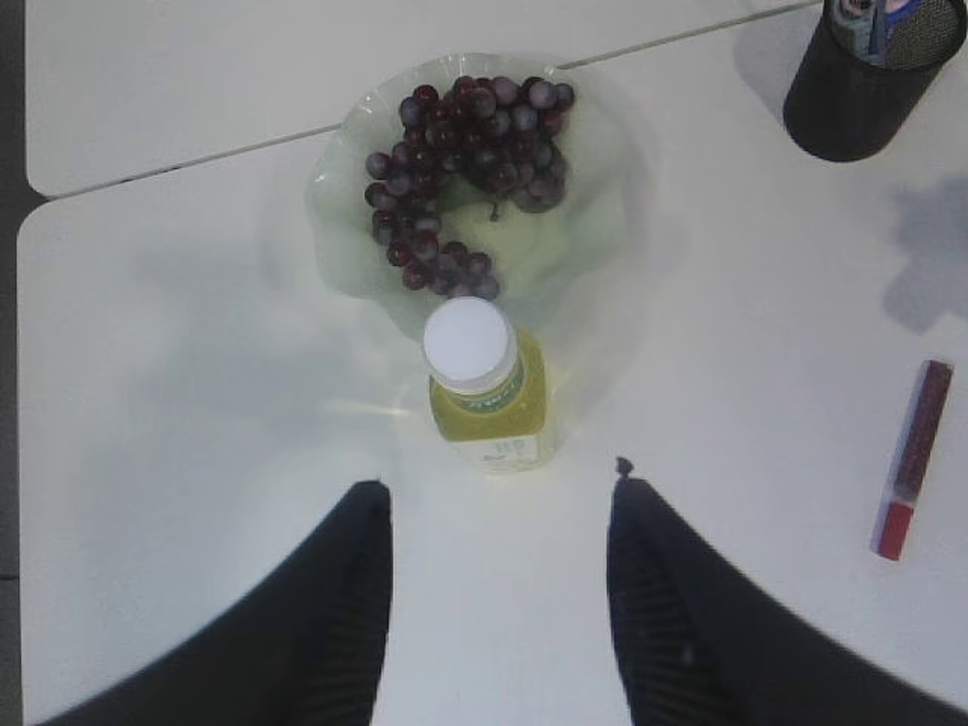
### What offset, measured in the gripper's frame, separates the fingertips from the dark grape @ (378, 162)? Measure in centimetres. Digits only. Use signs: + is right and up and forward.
(-7.9, 0.1, 42.7)

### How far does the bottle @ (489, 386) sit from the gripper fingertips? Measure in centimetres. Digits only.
20.4

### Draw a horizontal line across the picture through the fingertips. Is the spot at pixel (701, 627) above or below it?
below

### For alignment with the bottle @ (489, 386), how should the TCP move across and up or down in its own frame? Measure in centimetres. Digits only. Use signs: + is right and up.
(-0.2, -6.3)

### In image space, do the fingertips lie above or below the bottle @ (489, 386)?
below

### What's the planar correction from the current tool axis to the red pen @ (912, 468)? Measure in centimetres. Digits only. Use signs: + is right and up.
(26.3, -17.1)

